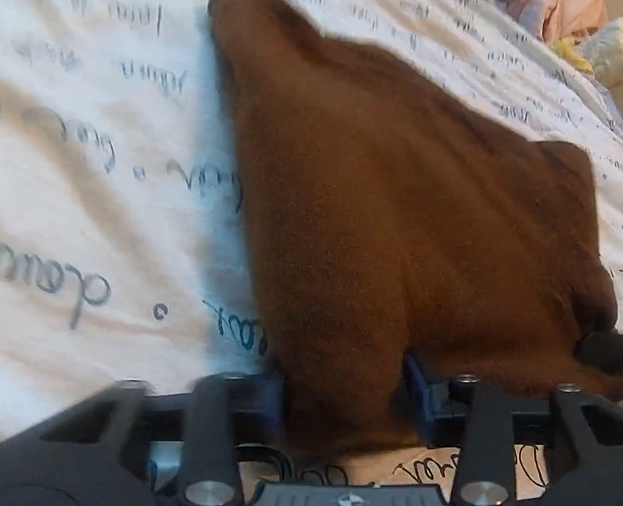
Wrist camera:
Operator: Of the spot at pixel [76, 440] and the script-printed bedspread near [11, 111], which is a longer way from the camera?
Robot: the script-printed bedspread near [11, 111]
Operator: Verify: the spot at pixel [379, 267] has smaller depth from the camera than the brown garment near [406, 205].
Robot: yes
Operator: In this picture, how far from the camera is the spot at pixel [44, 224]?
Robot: approximately 14.5 centimetres
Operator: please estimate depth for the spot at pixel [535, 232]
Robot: approximately 21.3 centimetres
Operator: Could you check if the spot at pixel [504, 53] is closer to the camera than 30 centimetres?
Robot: no
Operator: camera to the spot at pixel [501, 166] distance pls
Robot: approximately 23.6 centimetres
